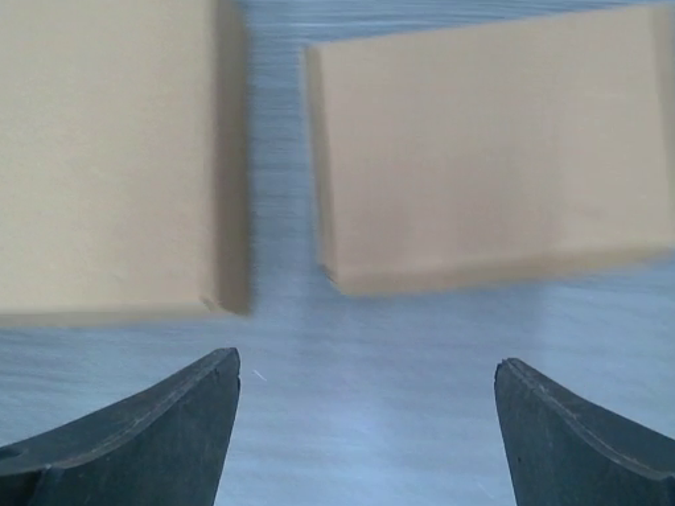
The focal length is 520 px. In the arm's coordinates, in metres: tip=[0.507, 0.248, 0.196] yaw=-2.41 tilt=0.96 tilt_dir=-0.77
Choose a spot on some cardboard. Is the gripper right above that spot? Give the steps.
Cardboard: at (511, 149)
Going straight down, the gripper lands at: (395, 356)
Offset right in the picture: about 0.064 m
Offset up in the picture: about 0.110 m
Picture right, in the arm's axes = (cos(yaw), sin(yaw)) = (cos(-2.41), sin(-2.41)) = (-0.744, -0.668)
Picture up, in the arm's axes = (-sin(yaw), cos(yaw)) = (0.668, -0.744)
Move = offset right * picture right + offset up * picture up = 0.064 * (-0.744, -0.668) + 0.110 * (0.668, -0.744) = (0.026, -0.125) m
Goal = tip + move = (0.507, 0.248) + (0.026, -0.125) = (0.533, 0.123) m
Length of the move = sqrt(0.026^2 + (-0.125)^2) = 0.128 m
Lined up (within 0.02 m)? 0.128 >= 0.02, so no
